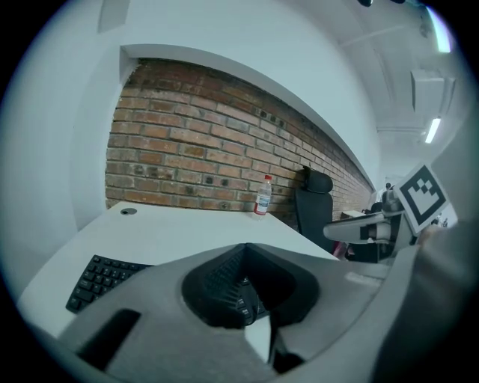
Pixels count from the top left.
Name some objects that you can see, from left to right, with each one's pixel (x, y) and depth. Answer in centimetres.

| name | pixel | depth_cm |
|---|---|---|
| clear plastic bottle | [263, 197] | 51.7 |
| black office chair | [313, 202] | 64.0 |

